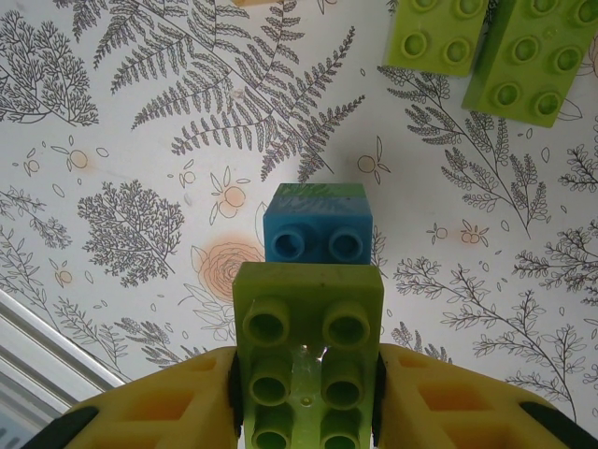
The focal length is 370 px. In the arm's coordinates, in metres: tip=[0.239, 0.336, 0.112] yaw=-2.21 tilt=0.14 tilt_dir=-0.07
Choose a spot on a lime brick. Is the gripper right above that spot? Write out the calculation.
Lime brick: pixel (308, 318)
Where the gripper would land: (306, 363)
Error right in the image ≈ 0.001 m
Error up in the image ≈ 0.018 m
Image right, in the arm's axes = (cos(yaw), sin(yaw)) = (cos(-2.21), sin(-2.21)) = (-0.597, -0.803)
Image up, in the arm's axes = (-sin(yaw), cos(yaw)) = (0.803, -0.597)
Move = error right * image right + error up * image up = 0.001 * (-0.597, -0.803) + 0.018 * (0.803, -0.597) = (0.014, -0.012) m
Goal = tip + move = (0.239, 0.336) + (0.014, -0.012) = (0.253, 0.324) m
Length of the move = sqrt(0.014^2 + (-0.012)^2) = 0.018 m
Lined up (within 0.02 m)? 0.018 < 0.02, so yes
